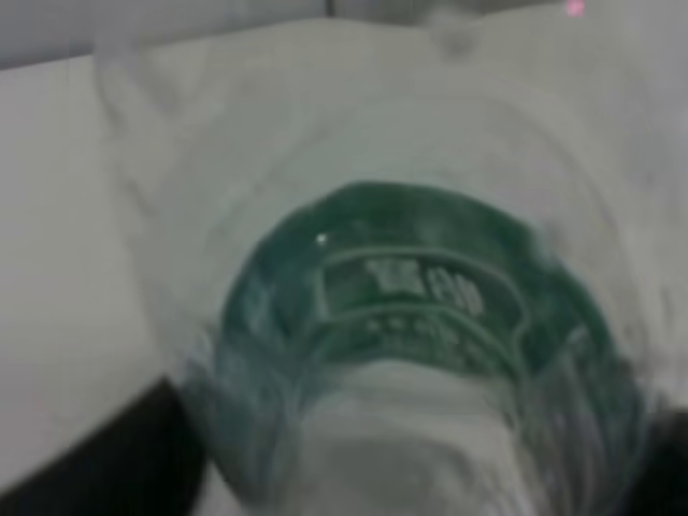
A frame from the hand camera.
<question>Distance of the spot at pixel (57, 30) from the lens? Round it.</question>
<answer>~0.33 m</answer>
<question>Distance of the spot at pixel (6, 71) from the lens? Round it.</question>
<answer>~0.34 m</answer>
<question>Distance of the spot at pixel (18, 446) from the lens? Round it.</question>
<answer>~0.17 m</answer>
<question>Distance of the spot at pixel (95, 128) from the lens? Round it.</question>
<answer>~0.29 m</answer>
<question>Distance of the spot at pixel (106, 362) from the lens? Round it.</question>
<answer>~0.19 m</answer>
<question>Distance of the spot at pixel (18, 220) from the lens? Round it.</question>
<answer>~0.25 m</answer>
